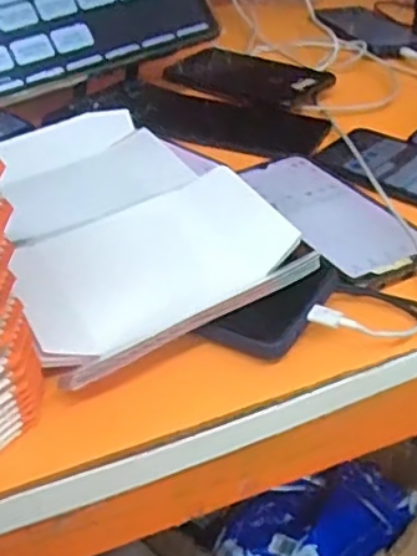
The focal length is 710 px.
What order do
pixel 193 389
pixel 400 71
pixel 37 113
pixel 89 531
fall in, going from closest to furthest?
pixel 89 531
pixel 193 389
pixel 37 113
pixel 400 71

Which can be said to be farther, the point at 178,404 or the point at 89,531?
the point at 178,404

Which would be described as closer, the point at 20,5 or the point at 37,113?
the point at 20,5

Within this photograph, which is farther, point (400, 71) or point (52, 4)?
point (400, 71)

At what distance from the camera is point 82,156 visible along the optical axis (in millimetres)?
588

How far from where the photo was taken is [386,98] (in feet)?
2.327

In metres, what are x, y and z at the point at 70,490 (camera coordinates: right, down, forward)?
(-0.070, 0.108, 0.355)

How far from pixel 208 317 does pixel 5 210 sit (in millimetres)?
130

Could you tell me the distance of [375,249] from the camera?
1.583 feet

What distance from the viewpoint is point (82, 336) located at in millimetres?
417

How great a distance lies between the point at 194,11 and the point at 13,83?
0.199m

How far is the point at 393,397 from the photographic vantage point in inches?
17.33

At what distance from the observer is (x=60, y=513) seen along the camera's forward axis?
0.360m

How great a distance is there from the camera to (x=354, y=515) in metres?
0.846

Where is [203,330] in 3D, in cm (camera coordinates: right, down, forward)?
(-0.3, 2.9, 39.6)

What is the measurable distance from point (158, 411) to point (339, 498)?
0.479 m

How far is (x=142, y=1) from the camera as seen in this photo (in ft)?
2.167

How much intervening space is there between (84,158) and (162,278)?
173mm

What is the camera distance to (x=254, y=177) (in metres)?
0.561

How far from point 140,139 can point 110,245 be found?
0.464 ft

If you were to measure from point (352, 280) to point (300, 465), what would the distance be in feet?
0.399

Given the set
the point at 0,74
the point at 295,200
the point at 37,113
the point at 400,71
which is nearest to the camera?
the point at 295,200

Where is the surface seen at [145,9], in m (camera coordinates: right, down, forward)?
(-0.059, -0.247, 0.660)
